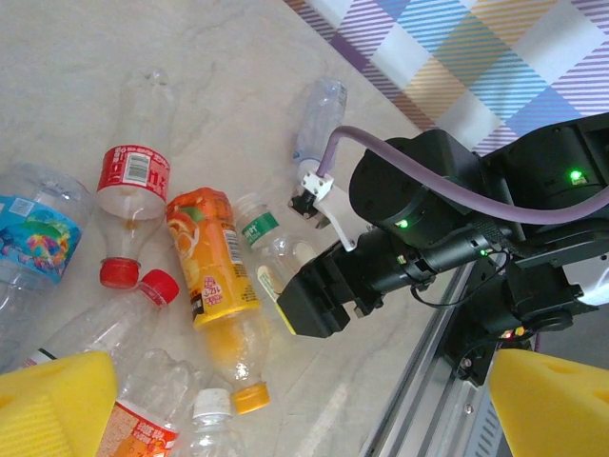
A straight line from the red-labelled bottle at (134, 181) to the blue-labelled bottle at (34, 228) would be 8.7 cm long.
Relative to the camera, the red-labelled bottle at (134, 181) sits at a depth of 33.1 cm.
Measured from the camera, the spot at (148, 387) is 29.2 cm away.
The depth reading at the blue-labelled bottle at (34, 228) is 27.1 cm.
